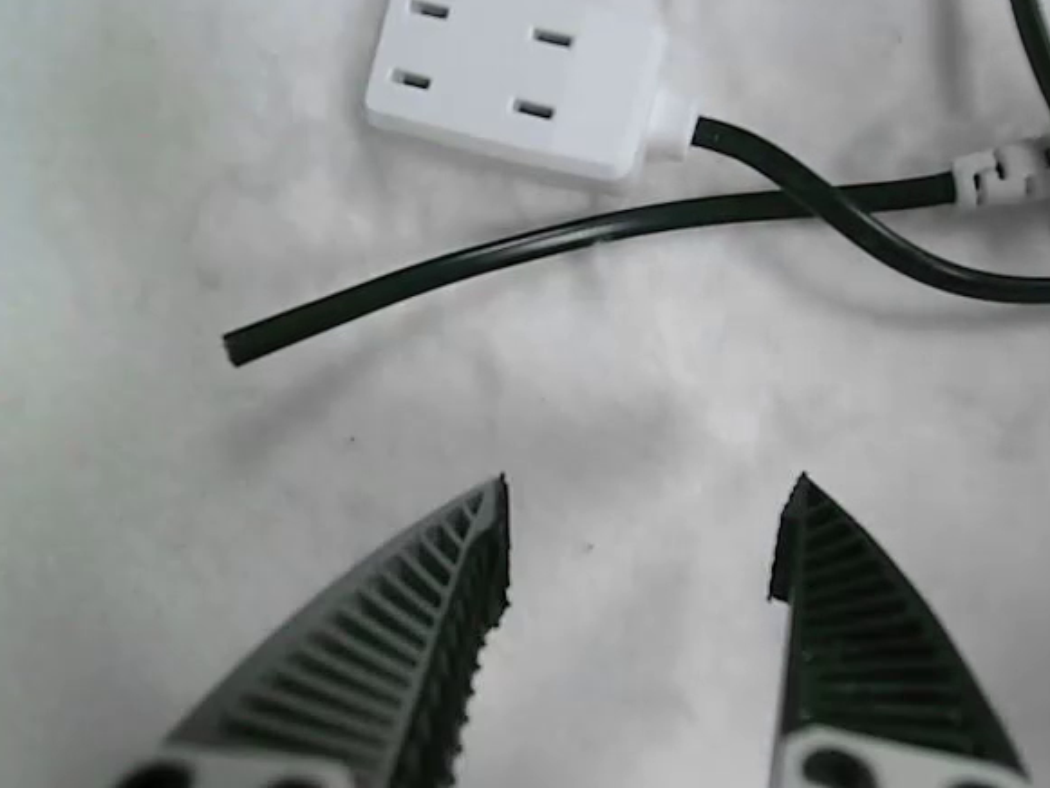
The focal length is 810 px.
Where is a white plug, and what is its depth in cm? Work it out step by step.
Position in the image: (517, 73)
Endpoints: (382, 35), (694, 123)
Apparent size = sqrt((694 - 382)^2 + (123 - 35)^2) = 324 px
Actual size: about 5.4 cm
Distance from the camera = focal length * actual size / apparent size = 810 * 5.4 / 324 = 13.5 cm
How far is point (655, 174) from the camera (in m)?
0.150
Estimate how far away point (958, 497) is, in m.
0.142
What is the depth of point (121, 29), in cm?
16.8
